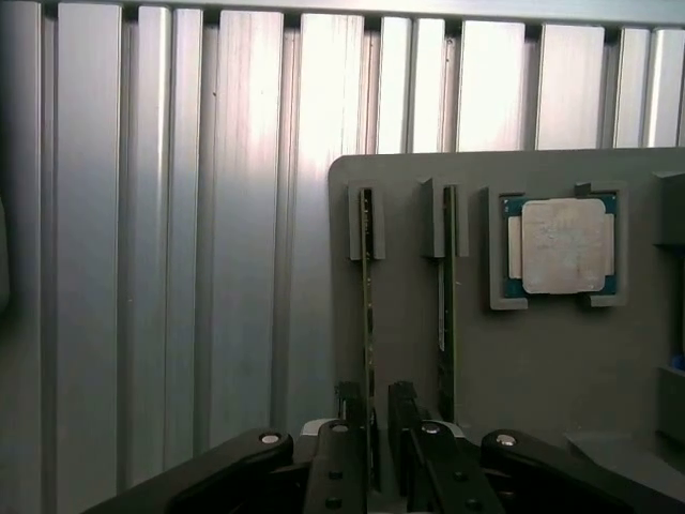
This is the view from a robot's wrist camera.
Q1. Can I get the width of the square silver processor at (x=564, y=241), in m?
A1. Just about 0.041 metres.

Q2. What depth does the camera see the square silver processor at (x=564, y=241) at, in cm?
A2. It's about 19.0 centimetres away.

